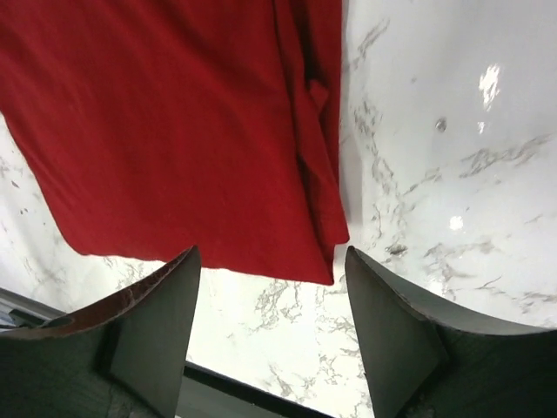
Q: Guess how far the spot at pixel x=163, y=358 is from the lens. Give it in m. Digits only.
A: 0.099
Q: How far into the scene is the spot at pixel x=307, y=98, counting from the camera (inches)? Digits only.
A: 7.1
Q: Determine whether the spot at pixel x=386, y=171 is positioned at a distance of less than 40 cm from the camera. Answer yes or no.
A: Yes
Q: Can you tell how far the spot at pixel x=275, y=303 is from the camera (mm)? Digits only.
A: 294
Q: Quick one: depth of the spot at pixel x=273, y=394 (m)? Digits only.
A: 0.374
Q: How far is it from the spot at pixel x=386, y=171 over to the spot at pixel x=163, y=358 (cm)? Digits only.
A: 15.2
